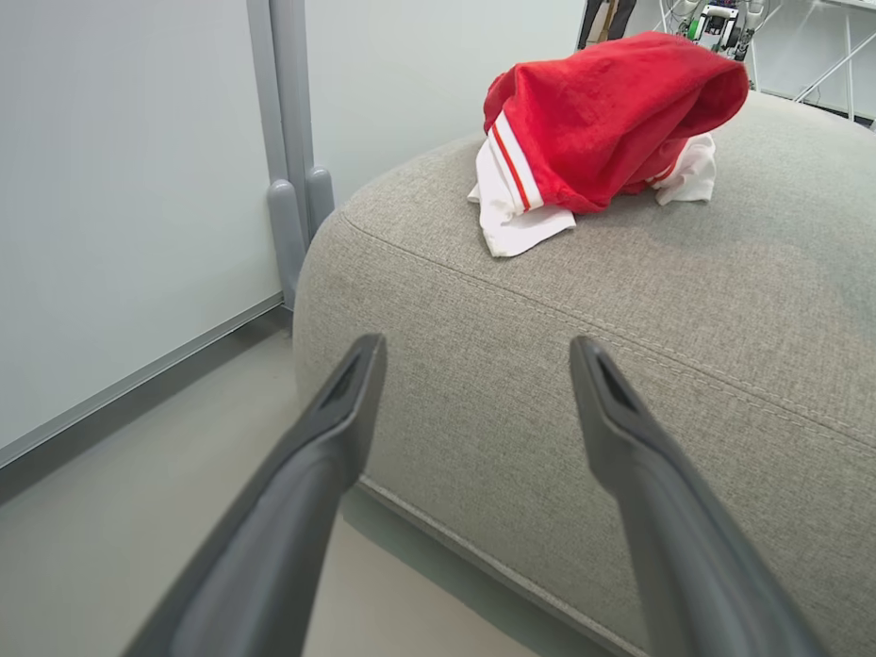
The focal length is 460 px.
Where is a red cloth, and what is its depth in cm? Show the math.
Pixel: (608, 106)
Opposite edges: (503, 151), (748, 89)
Size in pixels = sqrt((748 - 503)^2 + (151 - 89)^2) = 253 px
True size ≈ 13.6 cm
Depth = focal length * true size / size in pixels = 460 * 13.6 / 253 = 24.7 cm
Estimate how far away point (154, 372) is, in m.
0.521
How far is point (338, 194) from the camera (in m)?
0.682
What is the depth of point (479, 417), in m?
0.282
